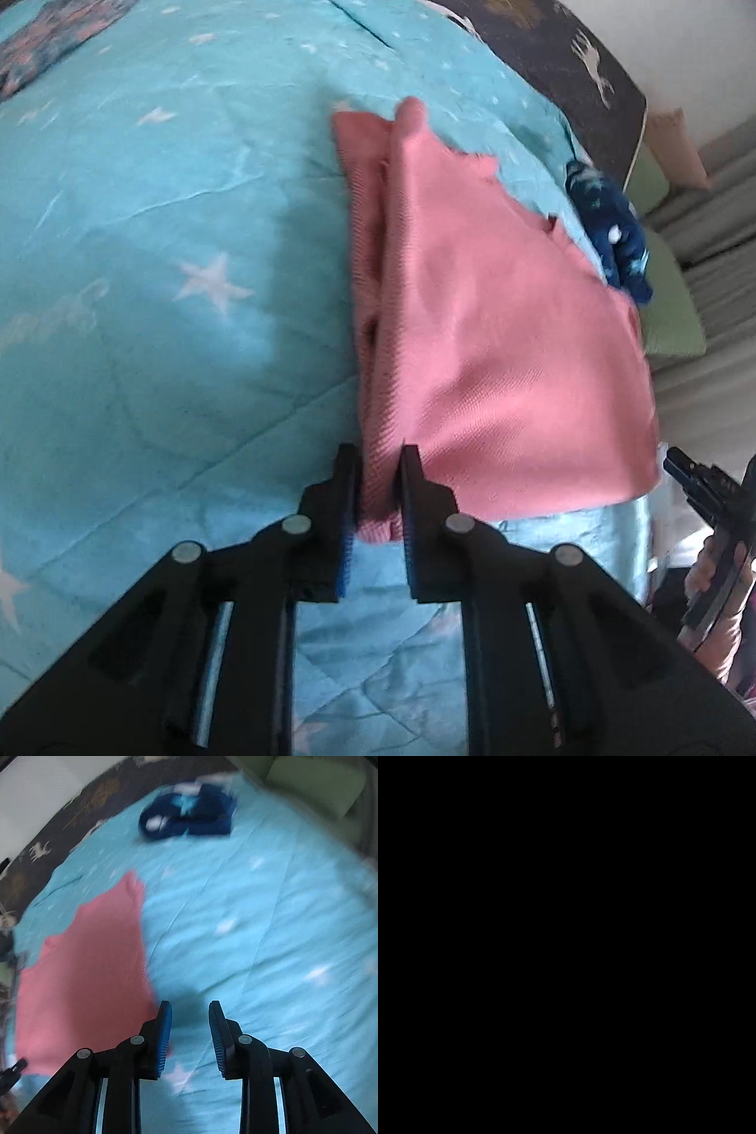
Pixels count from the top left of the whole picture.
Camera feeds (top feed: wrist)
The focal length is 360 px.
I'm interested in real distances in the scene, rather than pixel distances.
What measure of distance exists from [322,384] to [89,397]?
84mm

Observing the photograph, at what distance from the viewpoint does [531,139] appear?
2.158 feet

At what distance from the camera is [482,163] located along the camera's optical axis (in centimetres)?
24.6

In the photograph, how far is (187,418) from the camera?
10.2 centimetres

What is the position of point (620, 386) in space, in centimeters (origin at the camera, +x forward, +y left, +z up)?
(26.4, -21.3, -0.9)

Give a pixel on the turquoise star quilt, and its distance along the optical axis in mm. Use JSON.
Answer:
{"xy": [132, 262], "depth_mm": 103}

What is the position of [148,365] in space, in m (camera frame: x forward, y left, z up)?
(0.099, 0.074, 0.004)

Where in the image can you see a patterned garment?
[16,63]

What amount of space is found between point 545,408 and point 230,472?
6.44 inches

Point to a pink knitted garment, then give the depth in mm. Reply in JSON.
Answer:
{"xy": [486, 348], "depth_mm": 169}

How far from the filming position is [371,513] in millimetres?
107

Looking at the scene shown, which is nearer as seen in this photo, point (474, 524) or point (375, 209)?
point (474, 524)

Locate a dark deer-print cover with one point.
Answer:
(568, 41)

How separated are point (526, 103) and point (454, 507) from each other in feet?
3.123

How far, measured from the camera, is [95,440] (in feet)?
0.271

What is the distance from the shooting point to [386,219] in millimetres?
162

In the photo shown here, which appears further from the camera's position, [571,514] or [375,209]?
[571,514]

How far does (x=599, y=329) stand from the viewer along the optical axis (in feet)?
0.884

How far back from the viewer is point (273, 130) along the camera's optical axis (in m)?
0.159

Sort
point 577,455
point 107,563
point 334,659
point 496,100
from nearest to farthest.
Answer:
point 107,563, point 334,659, point 577,455, point 496,100

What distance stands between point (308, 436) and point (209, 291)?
0.064 meters
